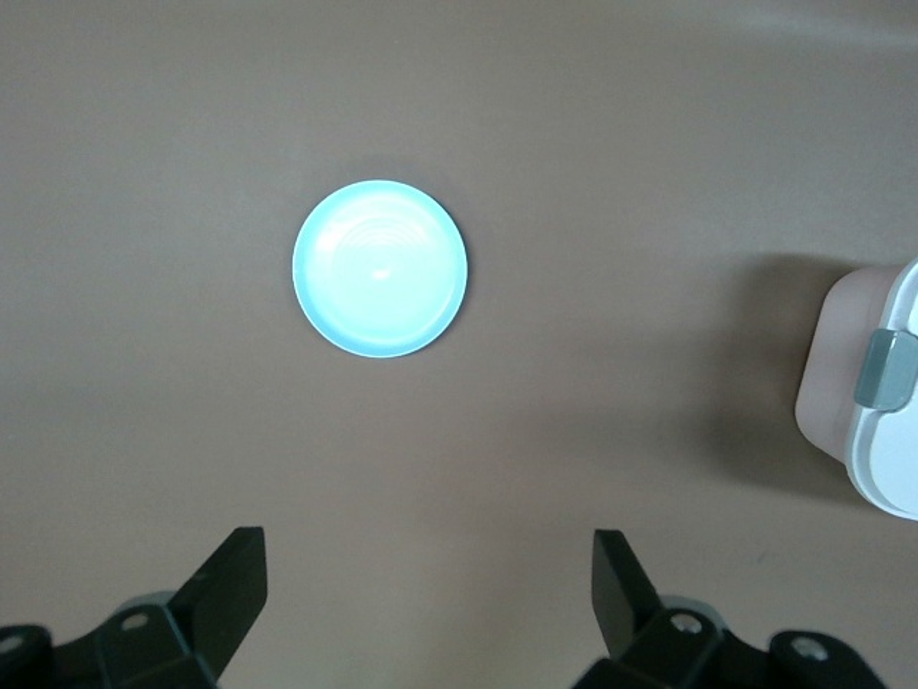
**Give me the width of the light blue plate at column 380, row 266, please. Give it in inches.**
Around 7 inches

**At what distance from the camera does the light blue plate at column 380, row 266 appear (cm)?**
Around 59 centimetres

